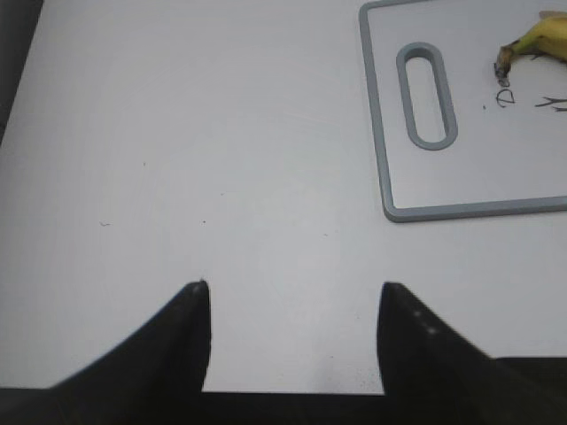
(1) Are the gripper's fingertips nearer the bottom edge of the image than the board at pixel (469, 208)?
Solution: yes
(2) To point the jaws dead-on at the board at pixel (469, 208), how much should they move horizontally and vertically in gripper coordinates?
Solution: 5.5 inches right, 2.0 inches down
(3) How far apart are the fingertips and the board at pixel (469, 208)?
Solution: about 10.2 inches
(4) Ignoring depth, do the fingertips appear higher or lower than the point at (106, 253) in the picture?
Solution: lower
